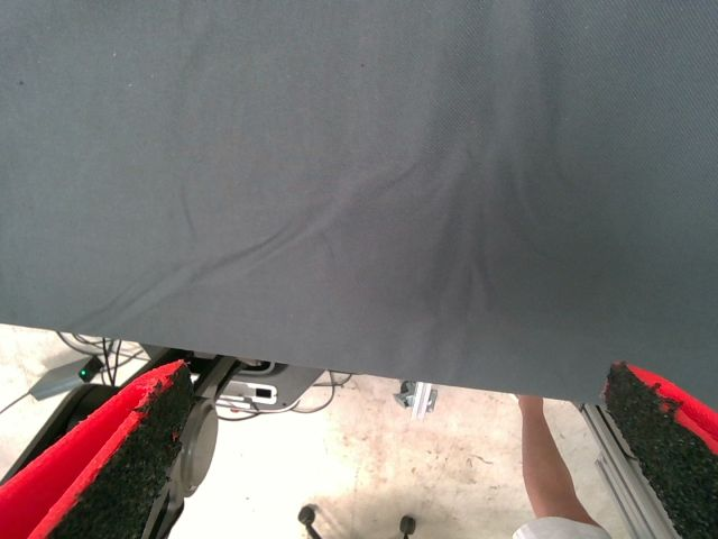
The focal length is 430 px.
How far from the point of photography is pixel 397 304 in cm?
25.2

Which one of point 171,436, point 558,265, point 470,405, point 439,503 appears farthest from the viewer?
point 439,503

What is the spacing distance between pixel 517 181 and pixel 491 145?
0.90 inches

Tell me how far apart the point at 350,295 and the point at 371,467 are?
5.353 ft

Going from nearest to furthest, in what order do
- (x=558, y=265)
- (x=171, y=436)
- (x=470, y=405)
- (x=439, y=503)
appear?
(x=171, y=436) → (x=558, y=265) → (x=470, y=405) → (x=439, y=503)

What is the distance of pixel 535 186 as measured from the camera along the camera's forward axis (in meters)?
0.214

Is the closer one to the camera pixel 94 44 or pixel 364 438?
pixel 94 44

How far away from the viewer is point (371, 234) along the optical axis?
0.232m

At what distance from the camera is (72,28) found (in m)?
0.192

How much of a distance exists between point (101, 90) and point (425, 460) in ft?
5.604

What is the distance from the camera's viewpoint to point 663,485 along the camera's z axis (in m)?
0.079

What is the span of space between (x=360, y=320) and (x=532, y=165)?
12.6 centimetres

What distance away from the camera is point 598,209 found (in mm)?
218

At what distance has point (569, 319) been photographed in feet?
0.820

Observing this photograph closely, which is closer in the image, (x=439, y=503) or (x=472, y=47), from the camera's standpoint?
(x=472, y=47)

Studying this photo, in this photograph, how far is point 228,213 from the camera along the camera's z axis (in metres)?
0.231

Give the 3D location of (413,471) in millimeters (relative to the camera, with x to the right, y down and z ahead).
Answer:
(199, 764, 1703)

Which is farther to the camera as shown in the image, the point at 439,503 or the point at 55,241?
the point at 439,503

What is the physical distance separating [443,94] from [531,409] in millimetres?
1168

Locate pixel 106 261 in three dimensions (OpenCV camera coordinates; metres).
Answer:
(-0.148, -0.010, 0.248)

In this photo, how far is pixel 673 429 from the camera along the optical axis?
76 millimetres

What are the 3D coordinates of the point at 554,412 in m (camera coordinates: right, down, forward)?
(0.636, 0.448, 1.425)
